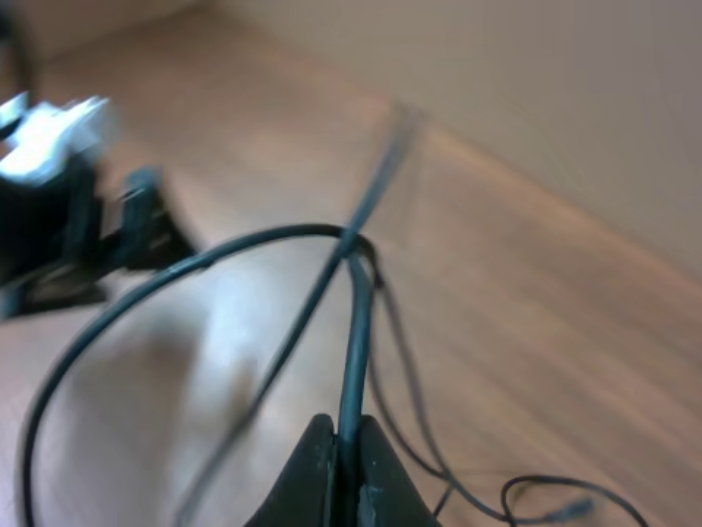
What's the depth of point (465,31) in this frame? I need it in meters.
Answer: 0.488
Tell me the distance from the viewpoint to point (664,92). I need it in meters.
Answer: 0.390
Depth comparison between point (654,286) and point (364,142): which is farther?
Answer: point (364,142)
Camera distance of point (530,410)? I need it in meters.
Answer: 0.372
